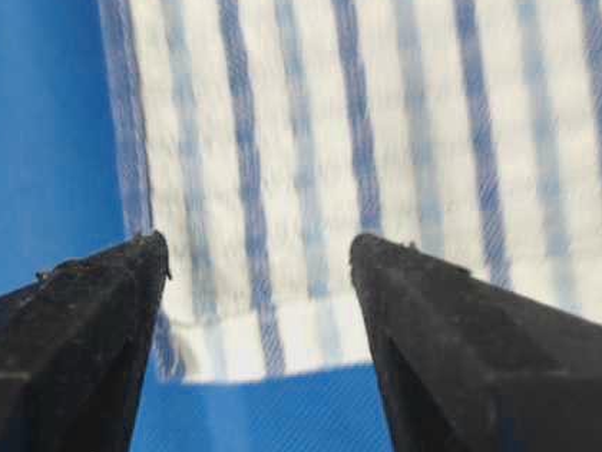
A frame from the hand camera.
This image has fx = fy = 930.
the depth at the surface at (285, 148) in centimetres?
approx. 22.0 cm

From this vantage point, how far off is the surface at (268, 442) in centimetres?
approx. 22.4 cm

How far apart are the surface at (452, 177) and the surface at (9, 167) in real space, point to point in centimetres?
approx. 10.8 cm

